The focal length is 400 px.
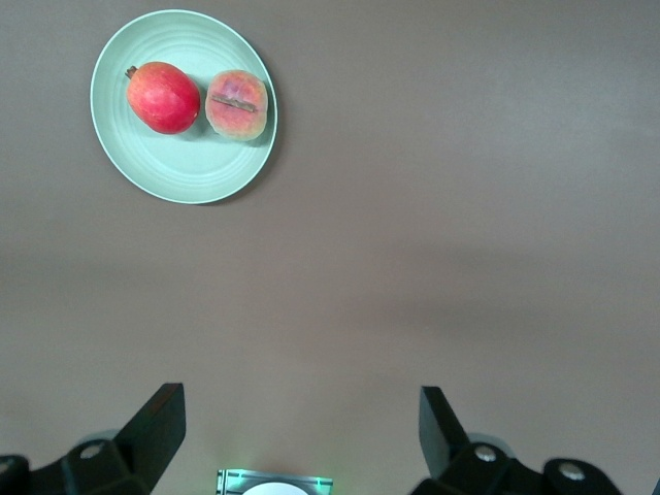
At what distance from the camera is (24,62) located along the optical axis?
0.491m

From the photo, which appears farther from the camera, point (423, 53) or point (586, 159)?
point (586, 159)

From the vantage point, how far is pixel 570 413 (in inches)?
25.71

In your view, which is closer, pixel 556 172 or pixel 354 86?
pixel 354 86

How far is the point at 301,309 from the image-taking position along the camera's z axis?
58.9 cm

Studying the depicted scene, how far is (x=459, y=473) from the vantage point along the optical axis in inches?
3.82

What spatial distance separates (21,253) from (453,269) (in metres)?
0.613

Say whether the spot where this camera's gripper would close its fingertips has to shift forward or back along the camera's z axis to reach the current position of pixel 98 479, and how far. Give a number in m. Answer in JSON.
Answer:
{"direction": "back", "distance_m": 0.068}

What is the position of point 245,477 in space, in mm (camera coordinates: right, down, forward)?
(-147, 388, 672)

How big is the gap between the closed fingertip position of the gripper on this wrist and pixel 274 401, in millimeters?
508

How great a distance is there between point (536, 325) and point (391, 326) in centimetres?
22.4

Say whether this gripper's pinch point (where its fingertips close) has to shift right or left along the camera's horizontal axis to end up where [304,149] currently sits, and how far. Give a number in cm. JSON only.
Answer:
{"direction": "left", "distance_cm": 2.6}

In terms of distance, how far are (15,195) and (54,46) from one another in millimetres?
201

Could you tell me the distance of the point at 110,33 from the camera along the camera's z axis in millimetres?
485

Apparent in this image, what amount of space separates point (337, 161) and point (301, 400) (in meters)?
0.375

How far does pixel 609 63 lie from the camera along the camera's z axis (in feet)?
1.673

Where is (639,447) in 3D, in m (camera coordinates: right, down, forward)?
(0.525, 0.338, 0.677)

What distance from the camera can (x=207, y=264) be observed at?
0.566m

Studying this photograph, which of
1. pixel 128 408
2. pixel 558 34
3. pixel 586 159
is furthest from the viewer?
pixel 128 408

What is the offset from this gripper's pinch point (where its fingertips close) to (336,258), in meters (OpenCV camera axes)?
(0.017, -0.047, 0.406)

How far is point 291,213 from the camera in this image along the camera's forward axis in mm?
550

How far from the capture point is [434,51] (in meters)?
0.500

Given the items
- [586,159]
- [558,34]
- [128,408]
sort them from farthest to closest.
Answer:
[128,408] → [586,159] → [558,34]

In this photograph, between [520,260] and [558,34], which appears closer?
[558,34]

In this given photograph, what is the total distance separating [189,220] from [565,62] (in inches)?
21.15

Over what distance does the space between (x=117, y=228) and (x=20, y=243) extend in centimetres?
13.9

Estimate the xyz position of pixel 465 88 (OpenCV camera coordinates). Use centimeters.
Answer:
(17.2, -20.8, 51.2)
